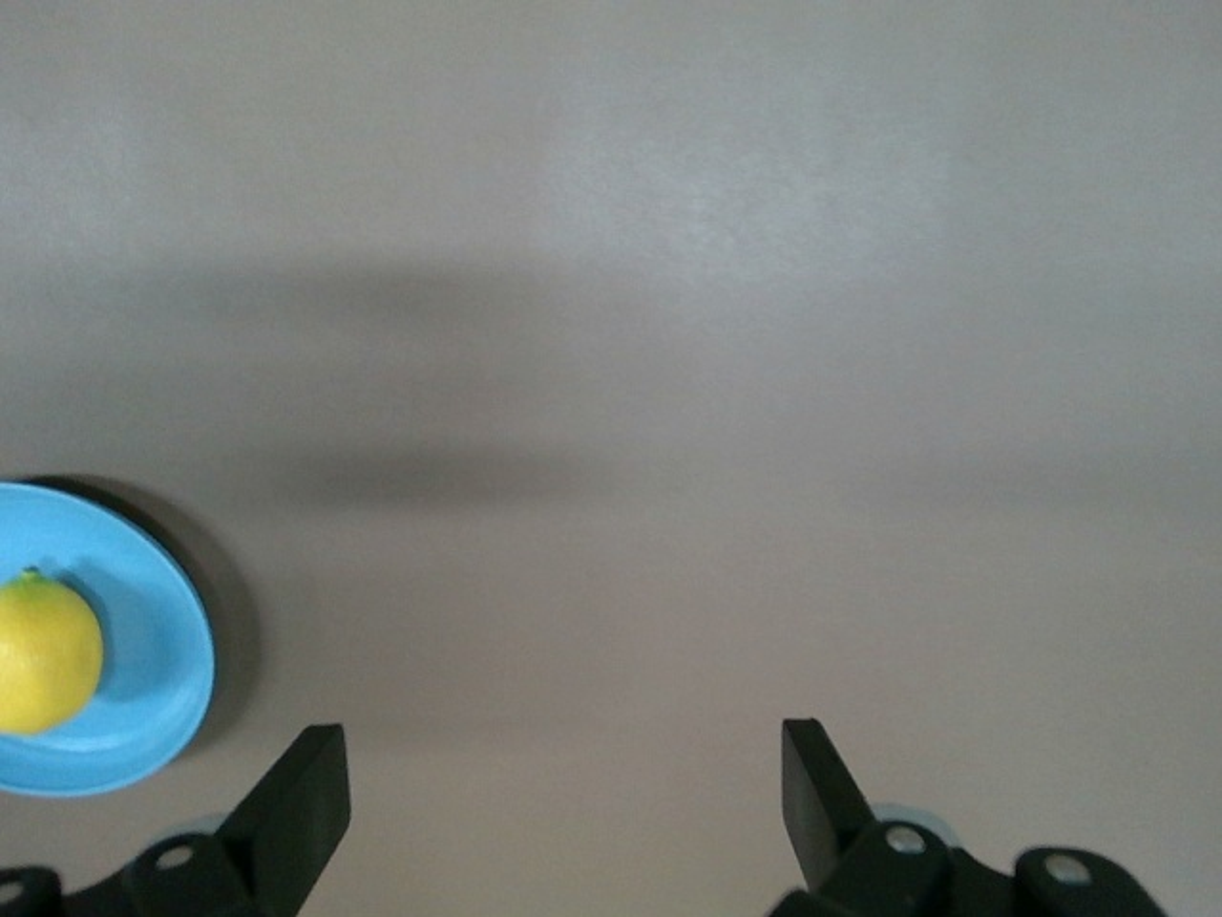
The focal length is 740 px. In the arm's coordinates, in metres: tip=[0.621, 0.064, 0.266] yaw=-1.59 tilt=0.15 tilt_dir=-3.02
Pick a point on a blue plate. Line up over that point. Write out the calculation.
Blue plate: pixel (146, 711)
Spot straight below the gripper: (581, 441)
Gap right in the image ~ -0.268 m
Gap up in the image ~ -0.162 m
Image right, in the arm's axes = (cos(yaw), sin(yaw)) = (cos(-1.59), sin(-1.59)) = (-0.019, -1.000)
Image up, in the arm's axes = (-sin(yaw), cos(yaw)) = (1.000, -0.019)
Move = gap right * image right + gap up * image up = -0.268 * (-0.019, -1.000) + (-0.162) * (1.000, -0.019) = (-0.157, 0.271) m
Target = tip + move = (0.621, 0.064) + (-0.157, 0.271) = (0.464, 0.335) m
Length of the move = sqrt((-0.157)**2 + 0.271**2) = 0.313 m
Lined up before moving (within 0.02 m)? 0.313 >= 0.02, so no
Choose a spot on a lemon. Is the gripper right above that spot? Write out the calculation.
Lemon: pixel (48, 625)
Spot straight below the gripper: (581, 441)
Gap right in the image ~ -0.283 m
Gap up in the image ~ -0.083 m
Image right, in the arm's axes = (cos(yaw), sin(yaw)) = (cos(-1.59), sin(-1.59)) = (-0.019, -1.000)
Image up, in the arm's axes = (-sin(yaw), cos(yaw)) = (1.000, -0.019)
Move = gap right * image right + gap up * image up = -0.283 * (-0.019, -1.000) + (-0.083) * (1.000, -0.019) = (-0.078, 0.285) m
Target = tip + move = (0.621, 0.064) + (-0.078, 0.285) = (0.543, 0.349) m
Length of the move = sqrt((-0.078)**2 + 0.285**2) = 0.295 m
Lined up (within 0.02 m)? 0.295 >= 0.02, so no
